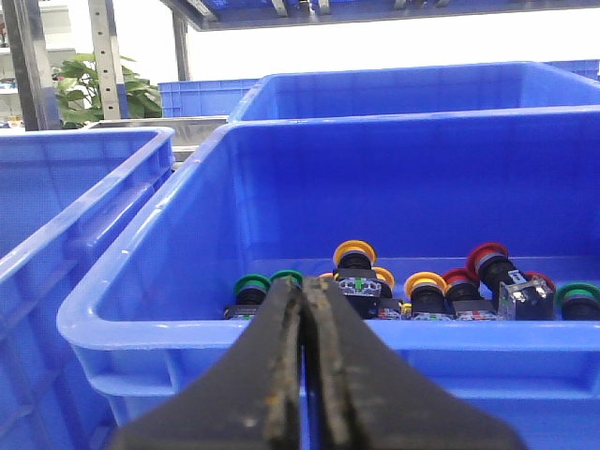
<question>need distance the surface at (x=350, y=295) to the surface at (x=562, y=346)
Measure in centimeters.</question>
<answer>21 cm or so.</answer>
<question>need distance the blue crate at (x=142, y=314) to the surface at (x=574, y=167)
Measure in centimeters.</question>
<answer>42 cm or so.</answer>
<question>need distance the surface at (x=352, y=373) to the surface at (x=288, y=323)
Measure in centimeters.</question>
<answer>3 cm or so.</answer>
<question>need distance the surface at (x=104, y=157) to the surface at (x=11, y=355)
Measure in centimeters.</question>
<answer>28 cm or so.</answer>
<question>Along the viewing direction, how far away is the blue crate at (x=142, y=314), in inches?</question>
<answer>About 10 in from the camera.</answer>
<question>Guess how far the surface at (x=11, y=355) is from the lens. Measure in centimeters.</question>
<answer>Its depth is about 24 cm.</answer>
